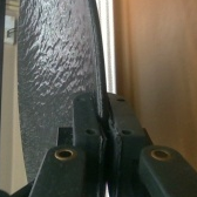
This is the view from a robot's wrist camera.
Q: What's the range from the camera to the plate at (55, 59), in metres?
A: 0.176
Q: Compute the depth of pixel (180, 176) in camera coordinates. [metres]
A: 0.065
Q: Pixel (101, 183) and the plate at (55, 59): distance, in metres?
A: 0.112
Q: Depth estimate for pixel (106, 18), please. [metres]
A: 0.345
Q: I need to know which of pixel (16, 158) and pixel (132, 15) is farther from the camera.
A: pixel (16, 158)
